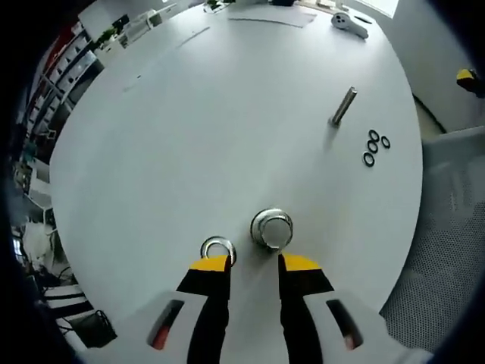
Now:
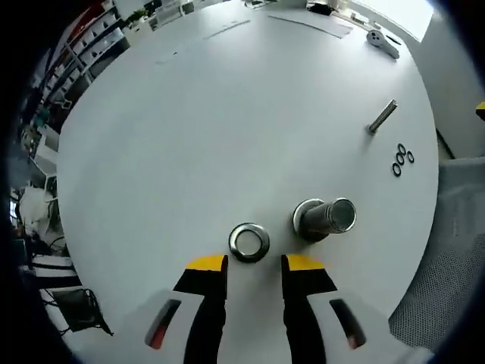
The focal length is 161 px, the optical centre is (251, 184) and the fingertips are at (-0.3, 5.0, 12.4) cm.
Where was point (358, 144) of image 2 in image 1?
[322, 139]
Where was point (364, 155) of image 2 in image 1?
[330, 150]
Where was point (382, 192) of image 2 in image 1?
[355, 186]
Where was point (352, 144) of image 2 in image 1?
[317, 139]
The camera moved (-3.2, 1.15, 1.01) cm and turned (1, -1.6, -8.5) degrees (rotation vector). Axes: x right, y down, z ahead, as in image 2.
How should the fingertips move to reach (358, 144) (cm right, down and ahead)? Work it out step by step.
Same point in image 1: (322, 139)
Lens distortion: too large to triangulate
Estimated depth: about 15.6 cm
Right of the camera: about 12.6 cm
Down from the camera: about -4.7 cm
From the fingertips = (right, down, depth) - fingertips = (12.6, -4.7, 15.6) - (-0.3, 5.0, 12.4) = (12.9, -9.7, 3.2) cm
Would the fingertips close on that exact spot? no
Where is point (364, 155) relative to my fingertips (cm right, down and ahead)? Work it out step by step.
Same point in image 1: (330, 150)
Lens distortion: too large to triangulate
Estimated depth: about 15.2 cm
Right of the camera: about 13.1 cm
Down from the camera: about -3.3 cm
From the fingertips = (right, down, depth) - fingertips = (13.1, -3.3, 15.2) - (-0.3, 5.0, 12.4) = (13.4, -8.3, 2.8) cm
Would the fingertips close on that exact spot? no
